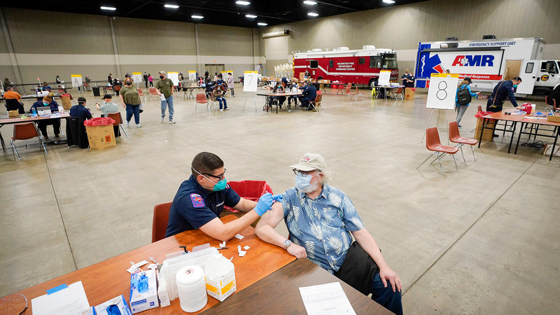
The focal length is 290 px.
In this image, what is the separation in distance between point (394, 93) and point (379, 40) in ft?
28.8

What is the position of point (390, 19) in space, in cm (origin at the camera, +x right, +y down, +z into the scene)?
(912, -1136, 2370)

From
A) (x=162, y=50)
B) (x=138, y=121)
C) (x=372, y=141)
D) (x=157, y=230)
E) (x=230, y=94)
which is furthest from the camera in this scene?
(x=162, y=50)

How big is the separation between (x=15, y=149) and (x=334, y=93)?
18.7 metres

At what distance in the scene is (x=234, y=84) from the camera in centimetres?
3269

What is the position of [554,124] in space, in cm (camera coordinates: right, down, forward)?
(572, -68, 600)

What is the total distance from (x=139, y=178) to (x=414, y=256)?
4.80m

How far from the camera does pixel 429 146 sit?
5.72m

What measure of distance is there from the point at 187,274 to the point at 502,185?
18.2ft

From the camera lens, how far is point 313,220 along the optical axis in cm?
214

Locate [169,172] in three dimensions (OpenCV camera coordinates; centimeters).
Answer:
(-221, 30, 574)

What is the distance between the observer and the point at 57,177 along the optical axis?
18.4 ft

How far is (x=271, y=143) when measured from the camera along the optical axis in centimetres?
783

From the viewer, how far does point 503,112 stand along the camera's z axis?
747 centimetres

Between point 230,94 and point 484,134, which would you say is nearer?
point 484,134

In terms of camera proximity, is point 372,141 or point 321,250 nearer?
point 321,250

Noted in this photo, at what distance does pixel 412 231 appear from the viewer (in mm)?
3633

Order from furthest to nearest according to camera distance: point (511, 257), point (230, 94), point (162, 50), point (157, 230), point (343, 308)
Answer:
point (162, 50) → point (230, 94) → point (511, 257) → point (157, 230) → point (343, 308)

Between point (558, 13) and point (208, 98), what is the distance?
21.0 meters

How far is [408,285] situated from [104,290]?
2.51 m

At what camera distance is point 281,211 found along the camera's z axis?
2189 mm

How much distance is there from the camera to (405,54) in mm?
23234

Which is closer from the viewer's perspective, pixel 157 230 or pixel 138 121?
pixel 157 230
